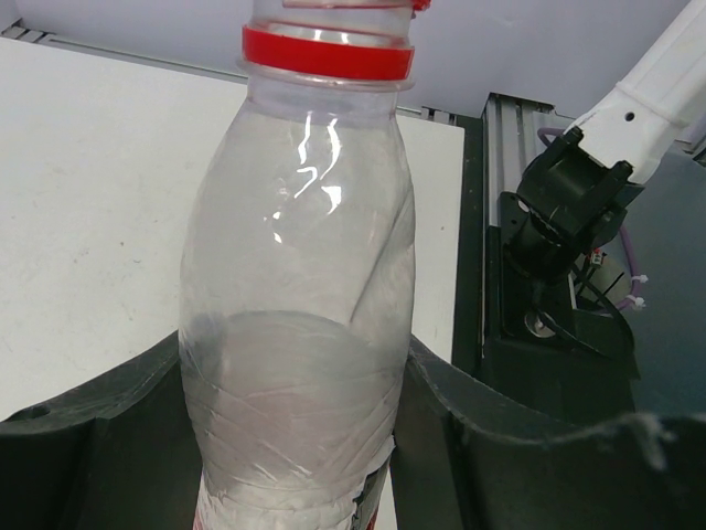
1. Straight-line distance, the spot at pixel (371, 346) to the spot at pixel (160, 186)? (Unit: centimetres) Roughly is fine.
48 cm.
2. The spot at pixel (91, 362) is how far from the camera? (Unit: centimetres) Roughly is fine.
39 cm.
3. Determine the distance from the spot at pixel (391, 234) to the spot at pixel (91, 362). (Unit: centimetres) Roughly is fine.
38 cm.
4. How far does the camera sit from the spot at pixel (160, 186)? (Unit: centimetres) Roughly is fine.
52 cm.
5. Camera distance of the spot at pixel (41, 434)? (Unit: centimetres) Roughly is fine.
5 cm.
6. Estimate depth: the spot at pixel (276, 163). (Unit: centimetres) Roughly is fine.
9 cm.
7. Which has the lower depth value, the spot at pixel (371, 346) or the spot at pixel (610, 173)?
The spot at pixel (371, 346).
8. need distance the spot at pixel (41, 434) to the spot at pixel (610, 173)
(Unit: centimetres) Roughly is fine.
41 cm.
